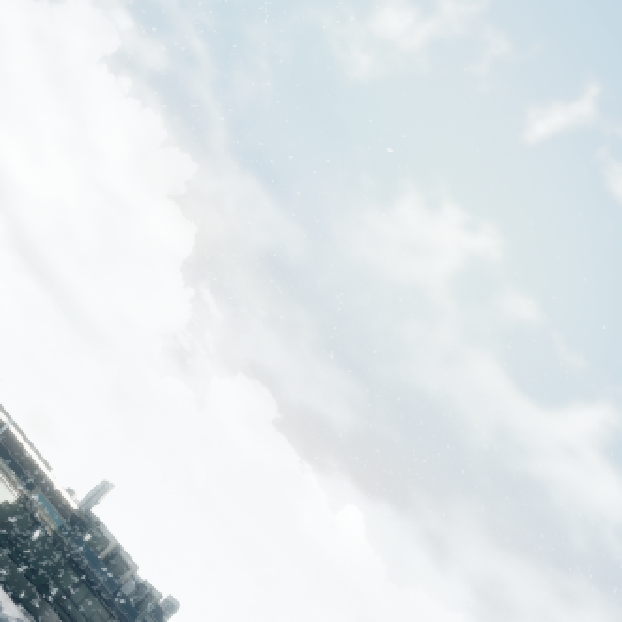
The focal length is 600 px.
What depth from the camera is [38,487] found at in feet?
105

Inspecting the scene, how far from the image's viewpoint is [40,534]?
30870mm

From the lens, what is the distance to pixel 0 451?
119 ft

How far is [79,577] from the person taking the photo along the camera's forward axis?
3155 cm

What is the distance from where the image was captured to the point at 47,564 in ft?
101

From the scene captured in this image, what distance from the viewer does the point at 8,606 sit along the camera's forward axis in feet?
94.5

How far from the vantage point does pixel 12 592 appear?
2999cm

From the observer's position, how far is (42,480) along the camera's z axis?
33.4 meters
